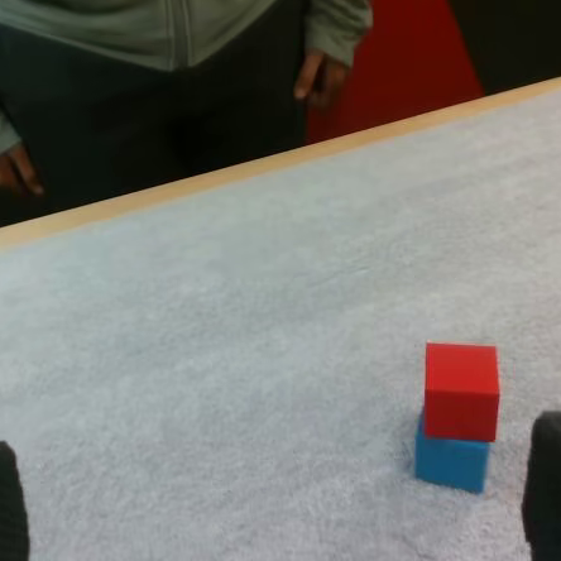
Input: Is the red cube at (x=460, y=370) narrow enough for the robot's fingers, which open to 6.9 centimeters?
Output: Yes.
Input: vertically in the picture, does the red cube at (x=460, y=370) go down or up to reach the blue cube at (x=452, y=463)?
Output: down
